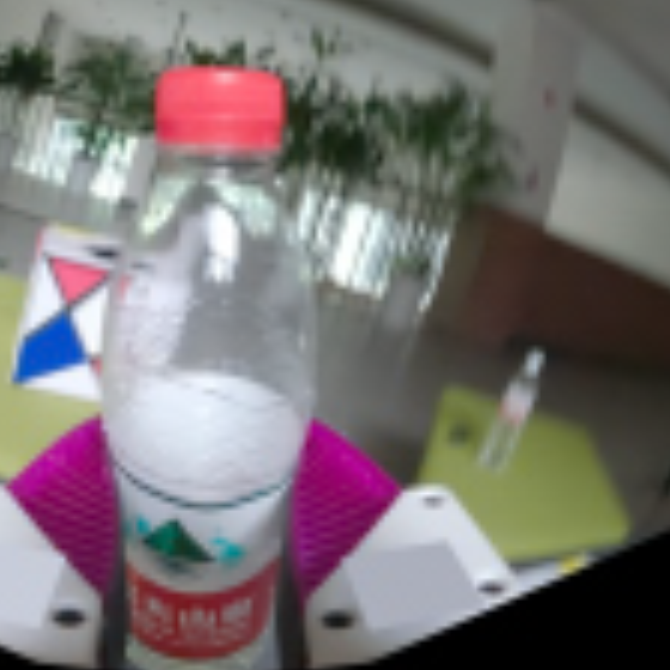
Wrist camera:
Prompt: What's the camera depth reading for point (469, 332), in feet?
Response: roughly 14.8 feet

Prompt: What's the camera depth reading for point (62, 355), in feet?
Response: roughly 2.2 feet

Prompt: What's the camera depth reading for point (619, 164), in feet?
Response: roughly 24.6 feet

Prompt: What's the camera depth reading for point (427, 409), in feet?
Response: roughly 8.4 feet

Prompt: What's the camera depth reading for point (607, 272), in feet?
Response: roughly 16.8 feet

